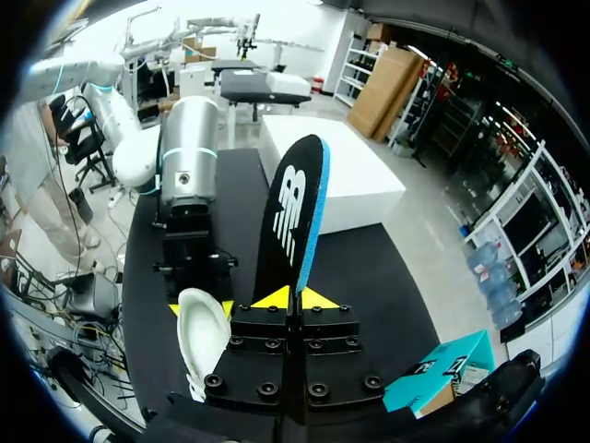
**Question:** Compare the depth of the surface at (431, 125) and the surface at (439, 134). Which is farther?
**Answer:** surface at (439, 134)

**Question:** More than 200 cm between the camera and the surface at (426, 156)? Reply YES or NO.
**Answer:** YES

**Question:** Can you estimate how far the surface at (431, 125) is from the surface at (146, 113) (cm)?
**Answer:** 437

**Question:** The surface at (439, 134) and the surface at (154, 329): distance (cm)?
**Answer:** 557

